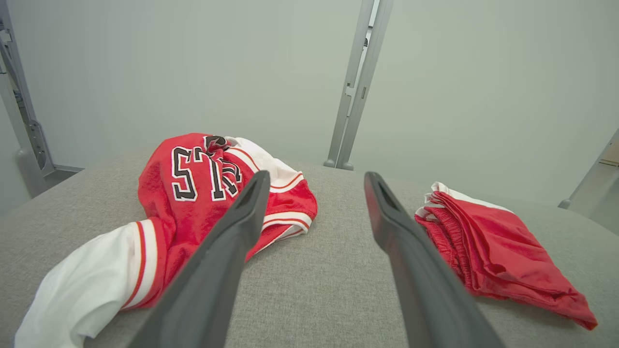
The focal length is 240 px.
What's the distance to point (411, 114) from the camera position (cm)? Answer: Approx. 76.2 cm
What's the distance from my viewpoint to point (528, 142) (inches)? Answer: Approx. 31.5 in
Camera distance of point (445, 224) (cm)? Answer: Approx. 29.4 cm
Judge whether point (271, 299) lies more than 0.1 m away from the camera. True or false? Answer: True
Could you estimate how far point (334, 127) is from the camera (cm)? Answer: Approx. 78.5 cm
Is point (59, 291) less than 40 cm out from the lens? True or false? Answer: True
